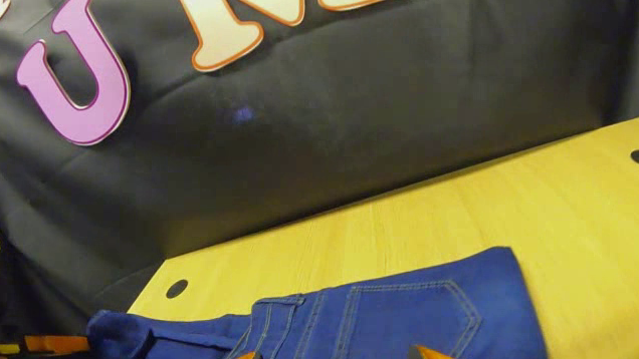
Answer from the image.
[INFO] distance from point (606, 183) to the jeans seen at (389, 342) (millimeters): 385
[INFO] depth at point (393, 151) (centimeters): 50.2
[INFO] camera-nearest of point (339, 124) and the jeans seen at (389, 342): jeans seen at (389, 342)
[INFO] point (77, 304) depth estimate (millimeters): 645
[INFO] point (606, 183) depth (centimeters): 31.3
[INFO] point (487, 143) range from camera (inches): 18.9
